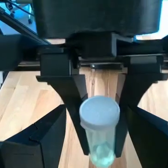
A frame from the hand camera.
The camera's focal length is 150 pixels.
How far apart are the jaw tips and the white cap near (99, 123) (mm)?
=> Looks like 16mm.
